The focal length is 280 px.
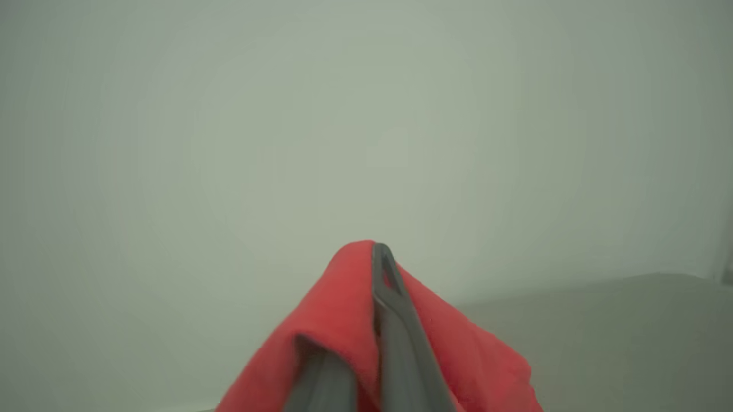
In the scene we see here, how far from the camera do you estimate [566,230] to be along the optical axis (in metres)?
0.808

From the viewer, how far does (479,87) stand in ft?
2.117

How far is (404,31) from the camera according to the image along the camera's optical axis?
588 millimetres

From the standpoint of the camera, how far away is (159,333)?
0.687 metres

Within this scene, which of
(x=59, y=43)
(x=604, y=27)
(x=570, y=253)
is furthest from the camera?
(x=570, y=253)

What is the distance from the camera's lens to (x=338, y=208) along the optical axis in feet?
2.242

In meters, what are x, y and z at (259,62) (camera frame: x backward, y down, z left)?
(-0.572, -0.342, 0.217)

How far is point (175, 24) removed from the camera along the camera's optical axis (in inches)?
20.92

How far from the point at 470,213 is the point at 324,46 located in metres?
0.522

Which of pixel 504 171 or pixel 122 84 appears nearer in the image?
pixel 122 84

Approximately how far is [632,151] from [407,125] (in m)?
0.593

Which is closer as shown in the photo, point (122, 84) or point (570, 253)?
point (122, 84)

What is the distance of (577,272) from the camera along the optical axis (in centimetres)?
85.8

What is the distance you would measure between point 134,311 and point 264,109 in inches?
22.45

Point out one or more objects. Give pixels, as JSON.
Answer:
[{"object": "red garment", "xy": [344, 327]}]

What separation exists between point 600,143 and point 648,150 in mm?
141

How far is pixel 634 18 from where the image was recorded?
0.645 meters

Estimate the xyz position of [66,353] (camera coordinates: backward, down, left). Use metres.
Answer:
(-0.655, 0.308, 0.737)
